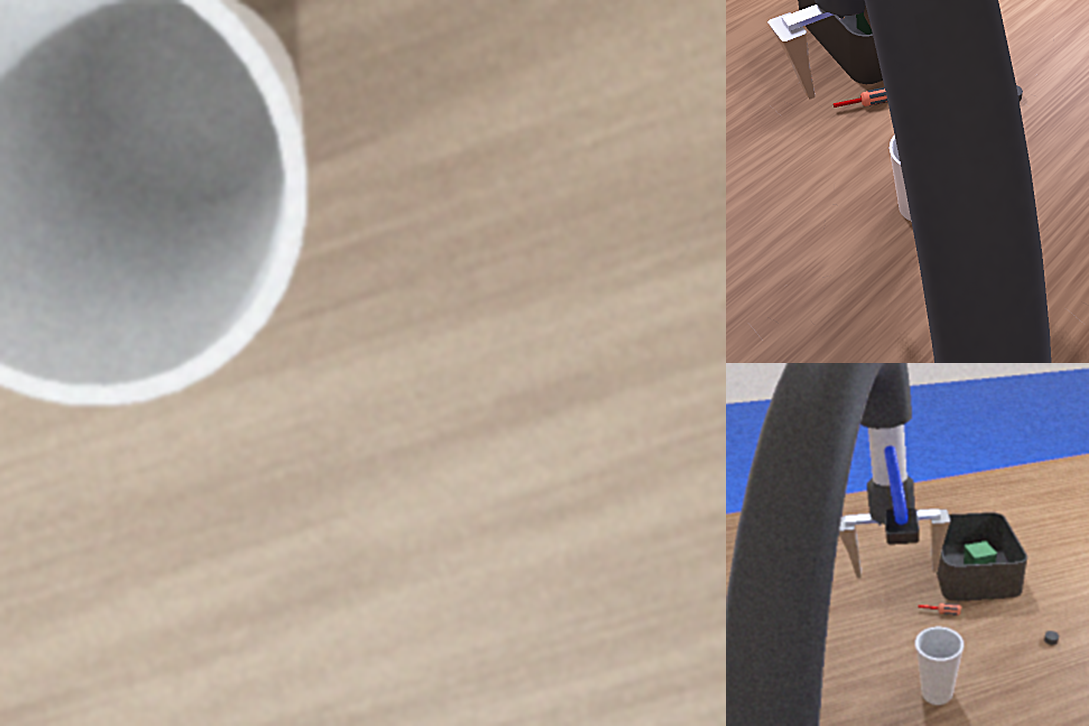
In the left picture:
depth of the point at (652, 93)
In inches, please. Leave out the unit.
11.9

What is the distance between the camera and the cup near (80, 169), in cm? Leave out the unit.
29.2

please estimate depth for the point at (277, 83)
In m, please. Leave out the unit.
0.203

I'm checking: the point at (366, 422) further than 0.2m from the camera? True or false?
true

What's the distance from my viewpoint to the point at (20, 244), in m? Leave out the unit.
0.253

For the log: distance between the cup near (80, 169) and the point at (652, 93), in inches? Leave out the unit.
4.9

